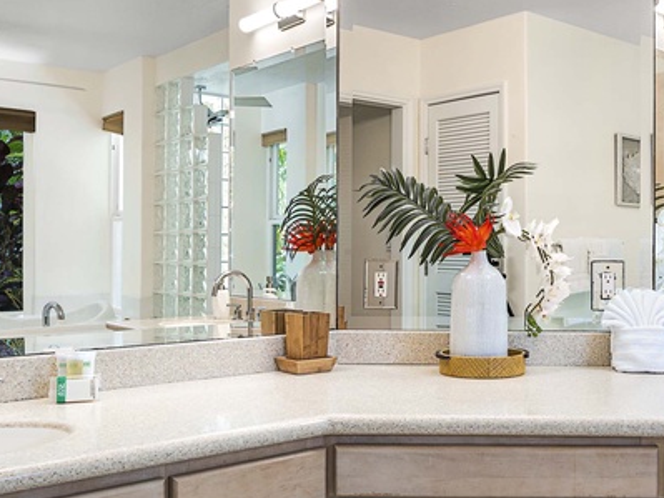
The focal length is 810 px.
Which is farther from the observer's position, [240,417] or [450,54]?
[450,54]

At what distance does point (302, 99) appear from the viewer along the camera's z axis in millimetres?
2290

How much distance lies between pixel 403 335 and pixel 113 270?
0.77 m

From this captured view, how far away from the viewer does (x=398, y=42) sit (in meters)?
2.31

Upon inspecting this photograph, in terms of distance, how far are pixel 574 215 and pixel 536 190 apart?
13cm

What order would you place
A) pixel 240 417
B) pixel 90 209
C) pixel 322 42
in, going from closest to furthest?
pixel 240 417 → pixel 90 209 → pixel 322 42

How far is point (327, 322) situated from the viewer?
7.15ft

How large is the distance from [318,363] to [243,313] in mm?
236

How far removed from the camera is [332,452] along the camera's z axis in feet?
5.33

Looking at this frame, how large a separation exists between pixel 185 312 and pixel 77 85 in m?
0.58

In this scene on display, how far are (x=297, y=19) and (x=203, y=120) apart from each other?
0.42 metres

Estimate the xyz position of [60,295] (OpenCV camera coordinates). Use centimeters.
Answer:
(-59, 11, 193)

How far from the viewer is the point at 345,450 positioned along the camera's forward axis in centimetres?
162

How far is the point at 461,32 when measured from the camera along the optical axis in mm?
2268

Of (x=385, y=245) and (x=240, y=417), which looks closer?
(x=240, y=417)

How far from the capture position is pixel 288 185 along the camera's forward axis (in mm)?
2260

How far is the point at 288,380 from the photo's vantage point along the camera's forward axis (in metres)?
2.06

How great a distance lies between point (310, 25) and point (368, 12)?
0.17 m

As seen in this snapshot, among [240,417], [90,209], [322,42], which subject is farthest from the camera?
[322,42]

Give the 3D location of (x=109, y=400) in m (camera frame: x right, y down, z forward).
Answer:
(-0.46, 0.33, 1.83)

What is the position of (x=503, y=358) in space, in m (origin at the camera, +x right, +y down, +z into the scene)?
(0.44, 0.28, 2.01)

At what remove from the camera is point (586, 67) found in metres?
2.20

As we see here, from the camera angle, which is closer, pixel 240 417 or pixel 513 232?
pixel 240 417
